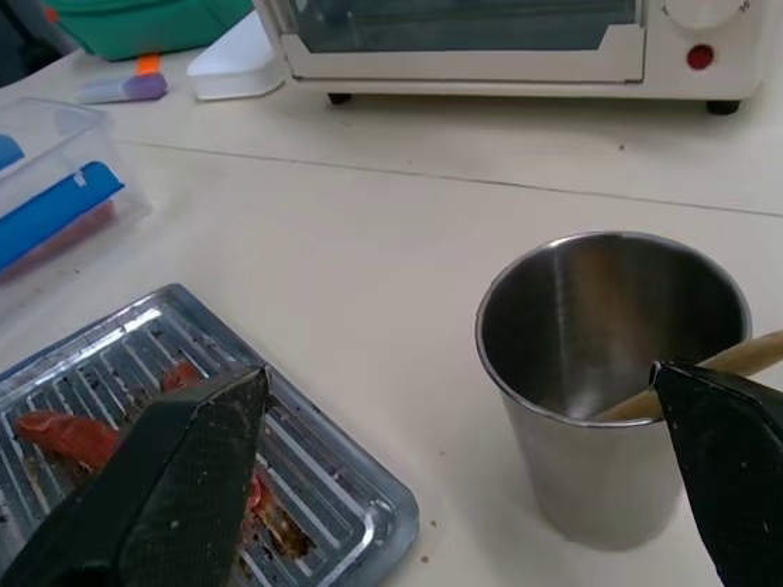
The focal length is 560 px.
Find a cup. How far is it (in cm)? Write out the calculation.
Position in the image: (576, 321)
Endpoints: (537, 502), (650, 235)
Span in the image = sqrt((650 - 537)**2 + (502 - 235)**2) = 290 px
True span ~ 9.3 cm
Distance = focal length * true span / span in the image = 560 * 9.3 / 290 = 18.0 cm
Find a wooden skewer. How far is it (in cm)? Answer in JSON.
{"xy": [751, 356], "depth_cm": 12.8}
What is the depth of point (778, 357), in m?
0.134
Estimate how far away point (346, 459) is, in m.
0.224
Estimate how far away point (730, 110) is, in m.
0.330
